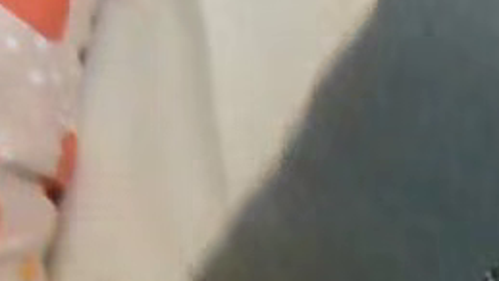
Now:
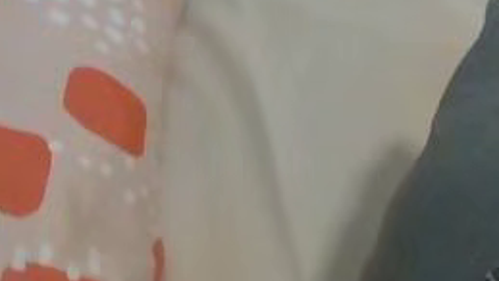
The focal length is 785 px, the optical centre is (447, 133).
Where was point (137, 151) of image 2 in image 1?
[54, 36]
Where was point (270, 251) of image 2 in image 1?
[196, 157]
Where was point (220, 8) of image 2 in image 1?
out of view
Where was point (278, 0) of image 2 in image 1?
out of view
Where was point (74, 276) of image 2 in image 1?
out of view
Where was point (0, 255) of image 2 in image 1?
out of view
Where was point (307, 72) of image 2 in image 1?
out of view
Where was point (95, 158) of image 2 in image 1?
out of view
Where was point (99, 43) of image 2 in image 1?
out of view
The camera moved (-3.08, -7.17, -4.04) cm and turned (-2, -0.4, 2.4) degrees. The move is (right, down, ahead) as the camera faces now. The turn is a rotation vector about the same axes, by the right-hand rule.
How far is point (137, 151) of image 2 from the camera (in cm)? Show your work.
Same point in image 1: (54, 36)
Lens distortion: small
Corrected for the turn = (54, 36) rotated by (2, 0.4, -2.4) degrees = (55, 25)
Shift in y = 25 − 151 = -126 px
Pixels from centre = 25 − 133 = -108 px
Depth = (focal length × move down − pixels from centre × move ahead) ÷ shift = (785 × (-7.17) − (-108) × (-4.04)) ÷ (-126) = (-5628.45 − 436.32) ÷ (-126) = -6064.77 ÷ (-126) = 48.1 cm
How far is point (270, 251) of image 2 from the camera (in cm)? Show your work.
Same point in image 1: (196, 157)
Lens distortion: small
Corrected for the turn = (196, 157) rotated by (2, 0.4, -2.4) degrees = (203, 140)
Shift in y = 140 − 251 = -111 px
Pixels from centre = 140 − 133 = 7 px
Depth = (focal length × move down − pixels from centre × move ahead) ÷ shift = (785 × (-7.17) − 7 × (-4.04)) ÷ (-111) = (-5628.45 − (-28.28)) ÷ (-111) = -5600.17 ÷ (-111) = 50.5 cm
